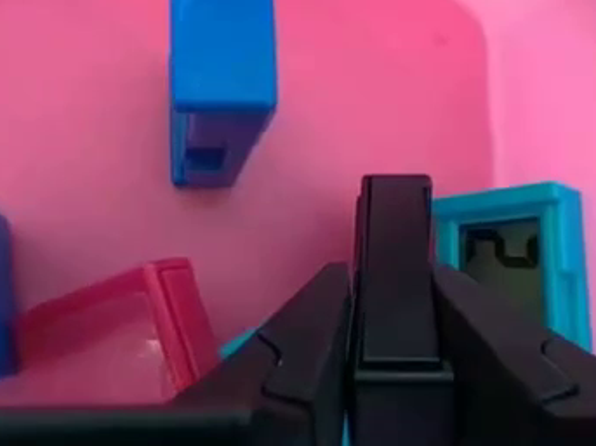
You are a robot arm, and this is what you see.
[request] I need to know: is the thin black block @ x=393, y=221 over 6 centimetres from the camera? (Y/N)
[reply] Y
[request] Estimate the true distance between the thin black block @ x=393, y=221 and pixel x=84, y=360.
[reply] Approx. 7.7 centimetres
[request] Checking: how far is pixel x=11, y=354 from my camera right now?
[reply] Approx. 12.4 centimetres
